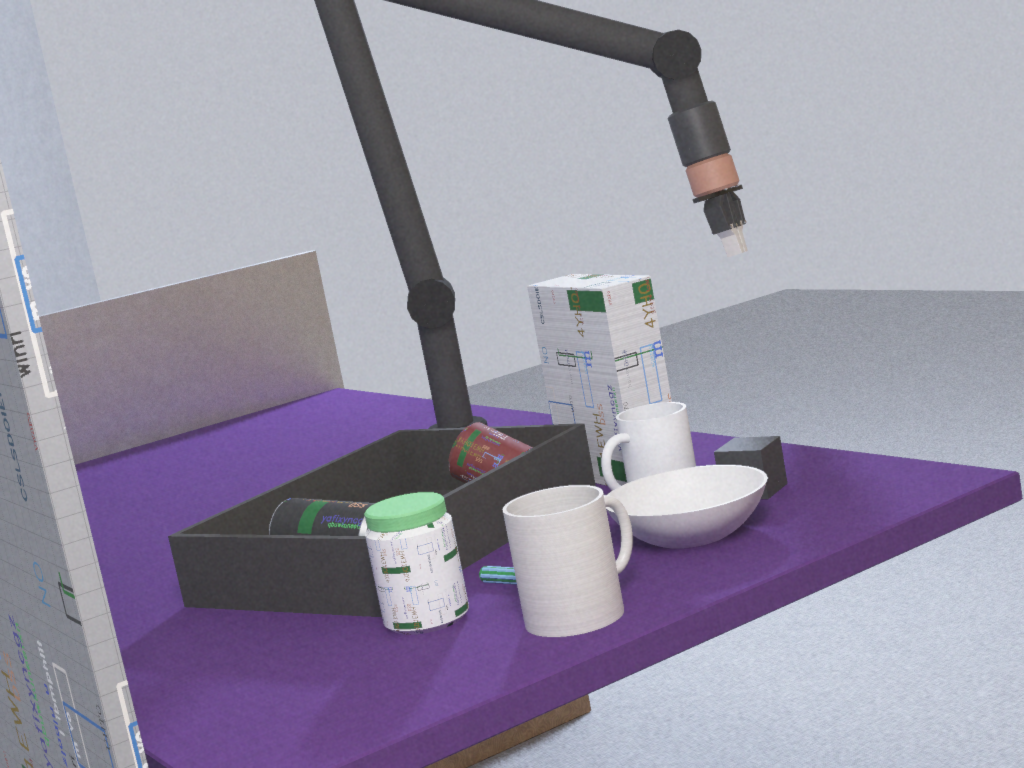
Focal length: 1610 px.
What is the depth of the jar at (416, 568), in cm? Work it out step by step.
True size ≈ 12.2 cm
Opposite edges: (402, 495), (429, 631)
Apparent size = sqrt((429 - 402)^2 + (631 - 495)^2) = 139 px
Distance = focal length * true size / apparent size = 1610 * 12.2 / 139 = 141.3 cm
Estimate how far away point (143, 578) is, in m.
1.754
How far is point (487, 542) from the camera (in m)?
1.601
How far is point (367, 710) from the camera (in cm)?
124.9
